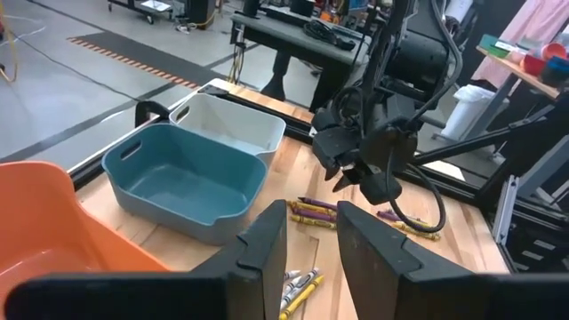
Give the purple crayon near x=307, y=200's coordinates in the camera frame, in metres, with axes x forward, y right, z up. -> (0.529, 0.037, -0.069)
